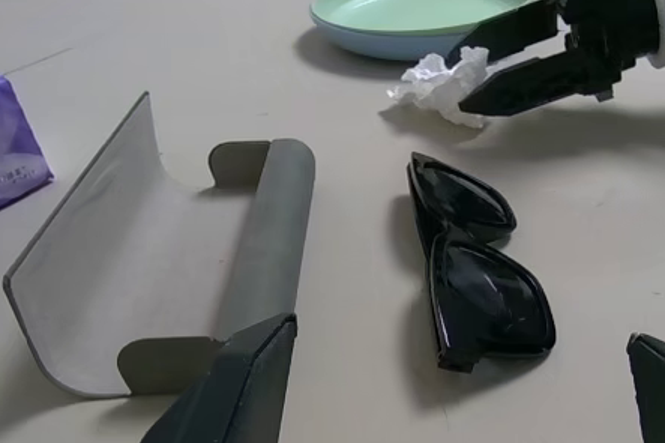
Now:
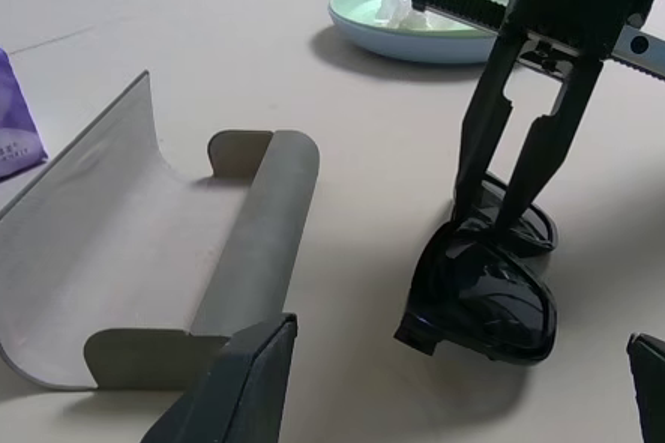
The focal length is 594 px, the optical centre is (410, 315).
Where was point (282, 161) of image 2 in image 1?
[282, 169]
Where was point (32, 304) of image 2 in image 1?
[64, 320]
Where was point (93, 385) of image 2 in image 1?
[127, 392]
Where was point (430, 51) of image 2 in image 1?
[412, 50]
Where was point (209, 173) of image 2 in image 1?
[211, 184]
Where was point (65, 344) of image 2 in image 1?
[98, 356]
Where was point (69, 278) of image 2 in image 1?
[93, 294]
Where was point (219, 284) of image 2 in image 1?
[237, 291]
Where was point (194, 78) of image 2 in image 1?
[185, 90]
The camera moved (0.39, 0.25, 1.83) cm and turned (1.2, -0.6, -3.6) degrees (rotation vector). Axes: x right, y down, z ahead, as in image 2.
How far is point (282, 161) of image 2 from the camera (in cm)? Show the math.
In image 1: (282, 169)
Lens distortion: small
Corrected for the turn = (282, 169) rotated by (-1.2, 0.6, 3.6) degrees = (298, 175)
Shift in x = 298 - 282 = 16 px
Pixels from centre = 298 - 410 = -112 px
Depth = (focal length × move right - pixels from centre × move ahead) / shift = (594 × 0.39 - (-112) × 1.83) / 16 = (231.66 - (-204.96)) / 16 = 436.62 / 16 = 27.3 cm
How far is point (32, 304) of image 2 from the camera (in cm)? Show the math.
In image 1: (64, 320)
Lens distortion: small
Corrected for the turn = (64, 320) rotated by (-1.2, 0.6, 3.6) degrees = (72, 311)
Shift in x = 72 - 32 = 40 px
Pixels from centre = 72 - 410 = -338 px
Depth = (focal length × move right - pixels from centre × move ahead) / shift = (594 × 0.39 - (-338) × 1.83) / 40 = (231.66 - (-618.54)) / 40 = 850.2 / 40 = 21.3 cm
